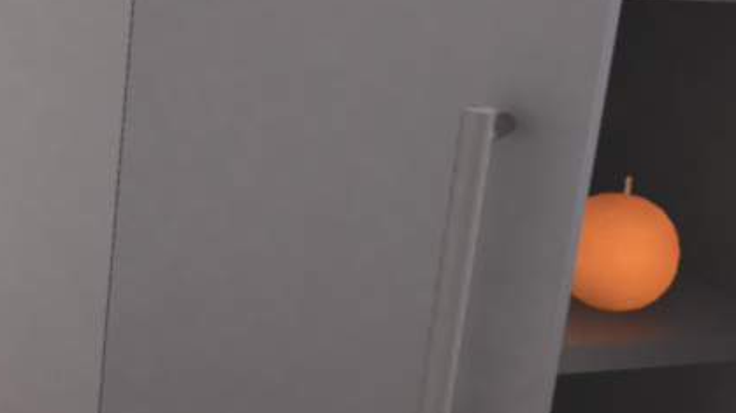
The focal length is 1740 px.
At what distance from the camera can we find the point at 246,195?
2.091 ft

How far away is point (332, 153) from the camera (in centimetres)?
62.0

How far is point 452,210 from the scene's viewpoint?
1.862 feet

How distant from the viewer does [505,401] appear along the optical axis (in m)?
0.613
